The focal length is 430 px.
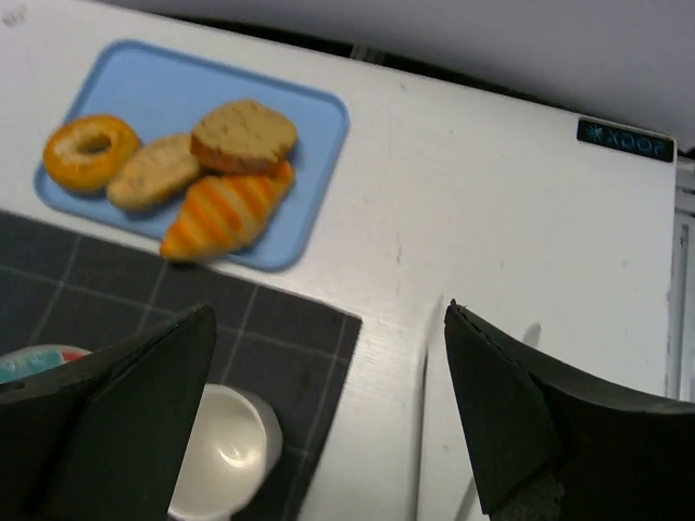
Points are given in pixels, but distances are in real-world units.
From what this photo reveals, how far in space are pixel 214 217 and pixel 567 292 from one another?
355mm

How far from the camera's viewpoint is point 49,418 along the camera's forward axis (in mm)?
67

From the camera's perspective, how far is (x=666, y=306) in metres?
0.425

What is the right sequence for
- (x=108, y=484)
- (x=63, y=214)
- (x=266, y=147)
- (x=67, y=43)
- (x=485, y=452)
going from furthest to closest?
(x=67, y=43), (x=63, y=214), (x=266, y=147), (x=485, y=452), (x=108, y=484)

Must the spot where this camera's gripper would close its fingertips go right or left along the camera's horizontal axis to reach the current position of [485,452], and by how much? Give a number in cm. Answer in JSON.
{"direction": "right", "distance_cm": 4.1}

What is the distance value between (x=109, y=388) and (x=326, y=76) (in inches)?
19.49

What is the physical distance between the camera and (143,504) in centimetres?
9.8

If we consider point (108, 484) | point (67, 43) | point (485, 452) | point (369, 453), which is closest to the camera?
point (108, 484)

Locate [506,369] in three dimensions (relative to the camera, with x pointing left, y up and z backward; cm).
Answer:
(-3.5, -2.3, -9.4)

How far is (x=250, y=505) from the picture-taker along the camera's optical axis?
36.4 cm

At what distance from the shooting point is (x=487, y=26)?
44.3 centimetres

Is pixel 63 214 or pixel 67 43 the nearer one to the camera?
pixel 63 214

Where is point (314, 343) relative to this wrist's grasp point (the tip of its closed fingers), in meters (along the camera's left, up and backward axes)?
(0.026, -0.057, -0.259)

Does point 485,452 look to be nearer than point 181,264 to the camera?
Yes

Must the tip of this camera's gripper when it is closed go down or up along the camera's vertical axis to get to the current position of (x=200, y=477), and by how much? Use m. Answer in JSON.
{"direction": "down", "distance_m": 0.124}

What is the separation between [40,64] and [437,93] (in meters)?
0.484

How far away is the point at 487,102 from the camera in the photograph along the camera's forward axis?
19.59 inches

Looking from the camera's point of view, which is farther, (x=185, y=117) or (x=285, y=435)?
(x=185, y=117)

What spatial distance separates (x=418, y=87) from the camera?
0.504 metres

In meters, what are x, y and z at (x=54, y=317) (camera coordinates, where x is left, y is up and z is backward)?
(0.291, -0.050, -0.418)

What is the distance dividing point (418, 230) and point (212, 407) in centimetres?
26.7

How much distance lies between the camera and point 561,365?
0.307ft

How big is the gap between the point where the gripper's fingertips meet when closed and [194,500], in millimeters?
204

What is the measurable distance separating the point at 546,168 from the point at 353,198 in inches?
8.62

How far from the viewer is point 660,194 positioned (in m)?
0.462

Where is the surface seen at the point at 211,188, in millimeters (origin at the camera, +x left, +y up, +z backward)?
(129, 74, -402)

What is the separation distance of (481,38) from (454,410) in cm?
39.1
